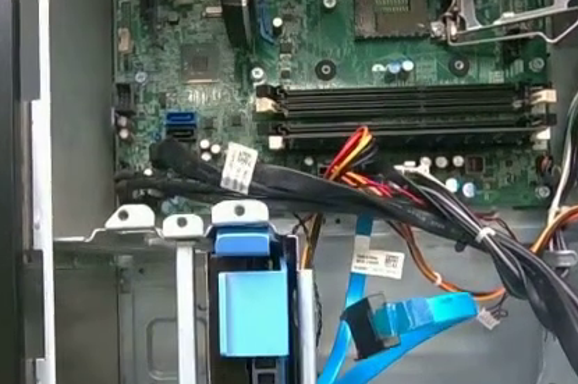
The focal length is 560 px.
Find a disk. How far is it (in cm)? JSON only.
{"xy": [252, 331], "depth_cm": 17.0}
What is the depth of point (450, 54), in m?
0.310
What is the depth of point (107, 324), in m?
0.302
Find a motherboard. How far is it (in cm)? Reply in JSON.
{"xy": [368, 27], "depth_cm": 31.1}
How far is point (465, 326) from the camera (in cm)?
32.3
